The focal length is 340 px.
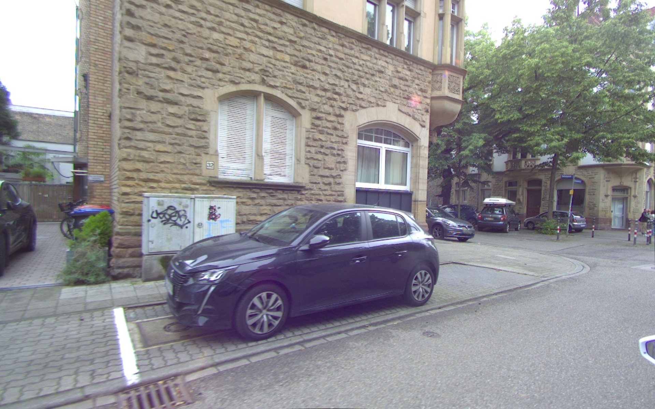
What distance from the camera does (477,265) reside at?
7.97m

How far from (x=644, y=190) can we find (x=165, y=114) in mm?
33686

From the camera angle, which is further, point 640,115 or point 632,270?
point 640,115

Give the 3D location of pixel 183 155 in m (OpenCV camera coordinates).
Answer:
(-2.70, -0.90, 6.19)

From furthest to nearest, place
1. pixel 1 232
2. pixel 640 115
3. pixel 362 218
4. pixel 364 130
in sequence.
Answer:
pixel 640 115, pixel 364 130, pixel 1 232, pixel 362 218

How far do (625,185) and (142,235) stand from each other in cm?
3074

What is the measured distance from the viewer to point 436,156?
69.9 feet

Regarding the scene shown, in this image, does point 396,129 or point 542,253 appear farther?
point 542,253

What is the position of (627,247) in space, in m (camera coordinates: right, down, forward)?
(10.81, 1.41, 12.22)

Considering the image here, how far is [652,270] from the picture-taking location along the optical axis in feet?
26.4

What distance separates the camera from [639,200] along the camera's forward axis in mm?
24167

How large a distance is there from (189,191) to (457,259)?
638 centimetres

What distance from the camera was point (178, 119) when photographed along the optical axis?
6105 mm

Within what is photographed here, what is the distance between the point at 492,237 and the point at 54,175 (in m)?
25.2

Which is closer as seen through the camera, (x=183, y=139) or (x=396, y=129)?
(x=183, y=139)

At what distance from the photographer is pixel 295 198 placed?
753 centimetres

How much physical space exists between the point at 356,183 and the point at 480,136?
43.7 ft

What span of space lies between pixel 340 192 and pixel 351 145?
1159 millimetres

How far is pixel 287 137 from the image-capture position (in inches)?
300

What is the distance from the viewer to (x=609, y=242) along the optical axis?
1363 centimetres

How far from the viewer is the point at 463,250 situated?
10.1m

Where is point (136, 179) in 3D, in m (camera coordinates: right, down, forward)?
(-3.32, -0.46, 5.75)

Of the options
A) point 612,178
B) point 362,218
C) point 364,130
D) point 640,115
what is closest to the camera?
point 362,218
